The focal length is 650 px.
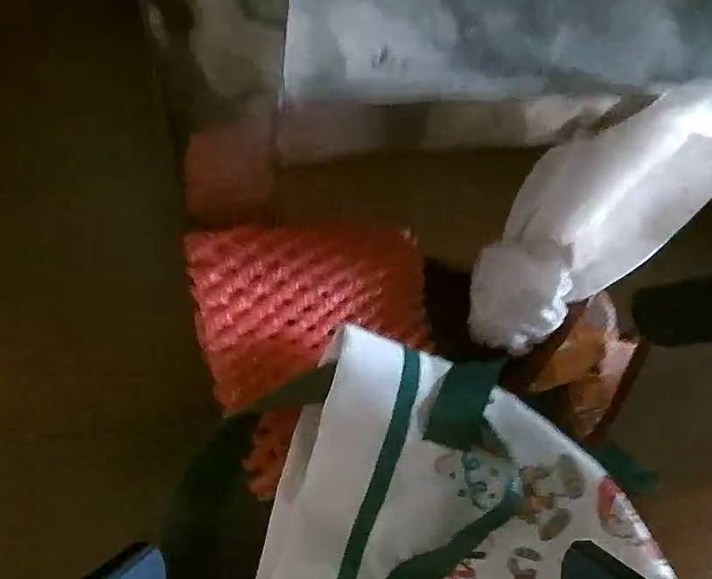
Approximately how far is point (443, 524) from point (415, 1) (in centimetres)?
16.6

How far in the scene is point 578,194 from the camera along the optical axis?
0.200 meters

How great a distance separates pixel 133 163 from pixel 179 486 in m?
0.131

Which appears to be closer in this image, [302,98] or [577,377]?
[302,98]

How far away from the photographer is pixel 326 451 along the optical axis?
0.201 meters

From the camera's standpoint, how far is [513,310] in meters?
0.220

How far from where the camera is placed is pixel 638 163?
186mm

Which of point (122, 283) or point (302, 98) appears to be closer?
point (302, 98)

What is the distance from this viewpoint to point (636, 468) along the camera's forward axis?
0.255 metres

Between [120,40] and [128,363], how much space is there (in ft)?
0.507

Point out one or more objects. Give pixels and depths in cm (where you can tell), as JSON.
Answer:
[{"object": "printed paper bag", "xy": [424, 537], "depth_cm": 20.6}, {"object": "orange foam net", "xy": [302, 283]}, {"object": "twisted white plastic bag", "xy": [599, 222], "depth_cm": 20.1}]

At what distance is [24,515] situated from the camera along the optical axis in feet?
0.676

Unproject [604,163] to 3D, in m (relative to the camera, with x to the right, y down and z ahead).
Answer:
(0.076, -0.041, 0.191)

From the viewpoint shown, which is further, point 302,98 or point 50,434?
point 50,434

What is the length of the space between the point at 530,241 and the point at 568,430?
0.261ft

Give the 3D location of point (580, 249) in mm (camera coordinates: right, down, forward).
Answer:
(73, -14, 207)

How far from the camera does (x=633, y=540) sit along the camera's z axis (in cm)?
20.9

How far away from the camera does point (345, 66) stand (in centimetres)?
16.6
